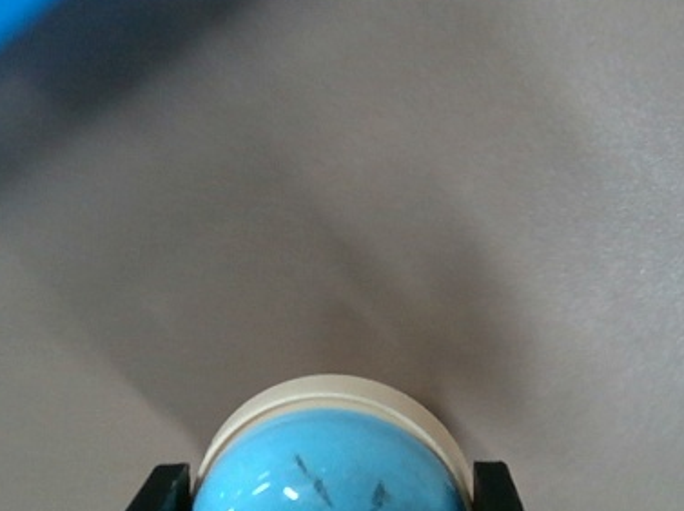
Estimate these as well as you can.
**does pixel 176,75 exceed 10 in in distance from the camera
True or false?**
false

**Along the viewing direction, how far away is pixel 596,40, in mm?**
Roughly 156 mm from the viewpoint.

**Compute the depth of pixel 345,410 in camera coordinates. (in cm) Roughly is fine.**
About 14 cm from the camera.

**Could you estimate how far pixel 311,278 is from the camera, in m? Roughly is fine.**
Estimated at 0.18 m.

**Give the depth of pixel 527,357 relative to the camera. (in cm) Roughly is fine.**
17 cm from the camera.

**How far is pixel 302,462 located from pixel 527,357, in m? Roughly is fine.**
approx 0.07 m

